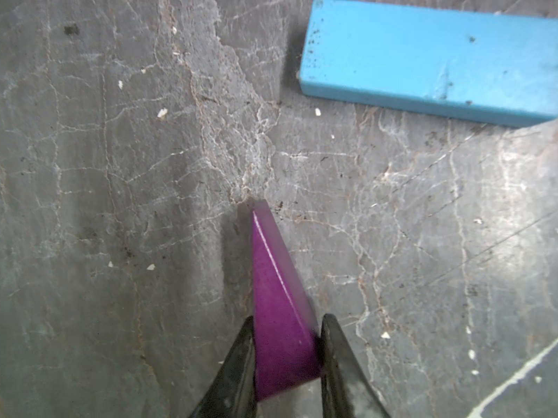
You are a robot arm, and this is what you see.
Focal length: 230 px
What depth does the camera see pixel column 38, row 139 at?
0.129 m
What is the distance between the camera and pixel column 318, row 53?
0.081 m
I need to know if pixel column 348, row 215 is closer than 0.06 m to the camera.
No
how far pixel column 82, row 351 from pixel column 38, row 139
0.110 m
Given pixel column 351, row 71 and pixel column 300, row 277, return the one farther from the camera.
Pixel column 300, row 277
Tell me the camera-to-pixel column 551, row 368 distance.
0.087 m
